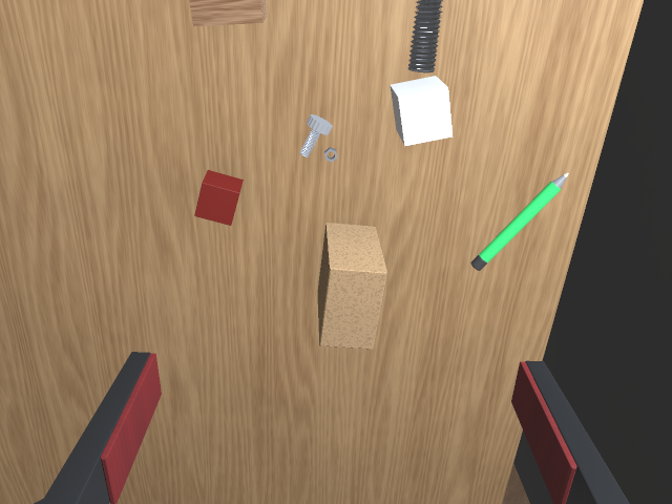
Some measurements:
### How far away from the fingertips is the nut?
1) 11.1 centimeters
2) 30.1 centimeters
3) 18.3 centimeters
2

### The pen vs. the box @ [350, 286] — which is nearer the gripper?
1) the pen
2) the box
2

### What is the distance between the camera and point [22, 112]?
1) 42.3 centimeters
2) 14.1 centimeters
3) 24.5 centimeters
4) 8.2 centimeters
1

